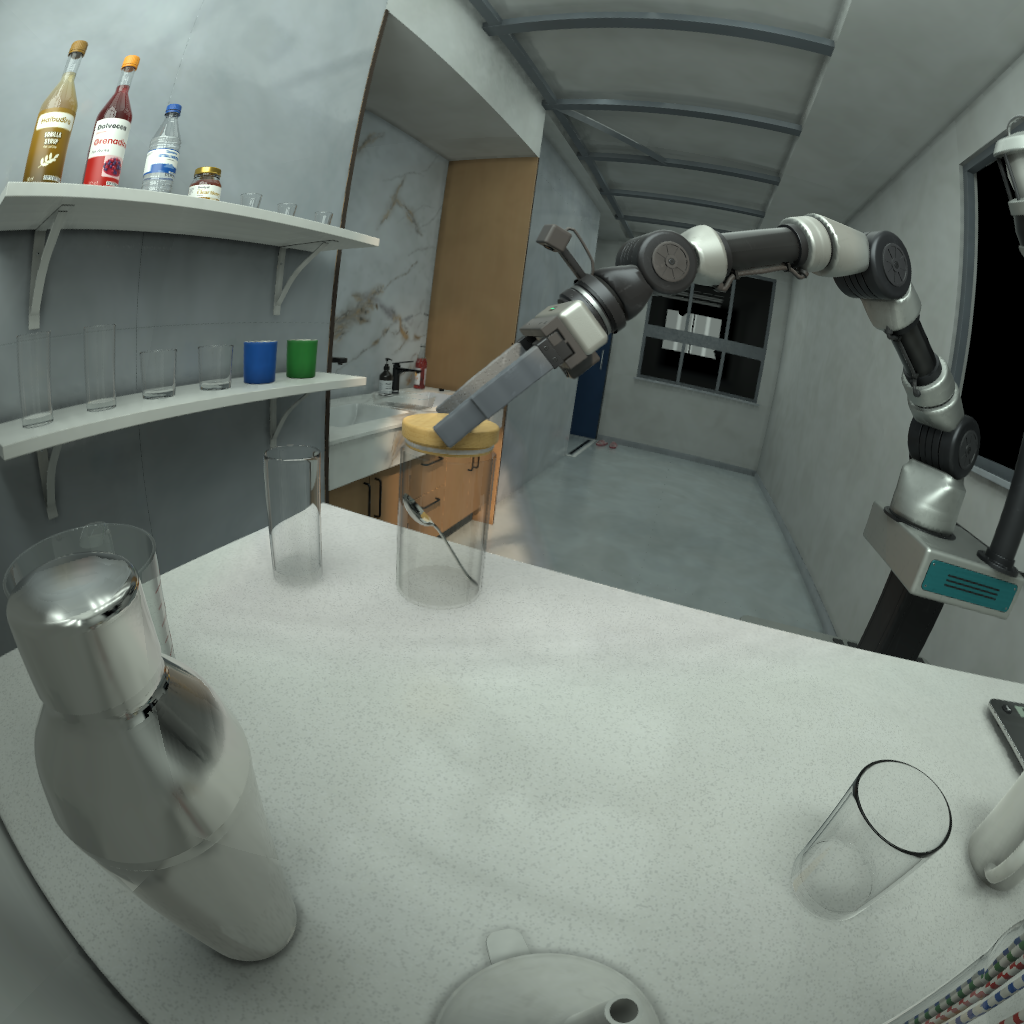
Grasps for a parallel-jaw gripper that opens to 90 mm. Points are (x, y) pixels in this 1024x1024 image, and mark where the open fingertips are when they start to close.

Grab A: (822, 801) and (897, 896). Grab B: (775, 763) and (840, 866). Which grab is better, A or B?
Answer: A

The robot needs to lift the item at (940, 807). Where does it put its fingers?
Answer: [[836, 791], [922, 875]]

